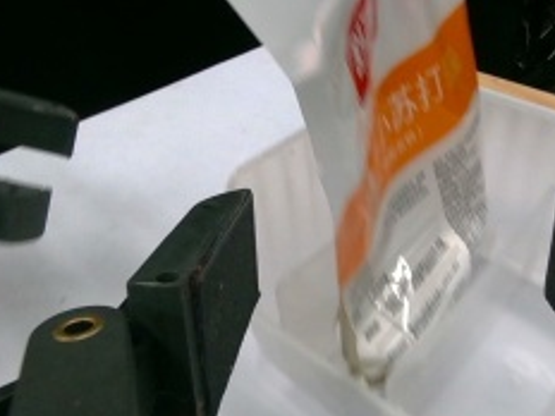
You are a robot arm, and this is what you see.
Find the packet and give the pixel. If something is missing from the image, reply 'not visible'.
(407, 137)
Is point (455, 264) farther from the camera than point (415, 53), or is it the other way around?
As for point (455, 264) and point (415, 53), the farther away is point (455, 264).
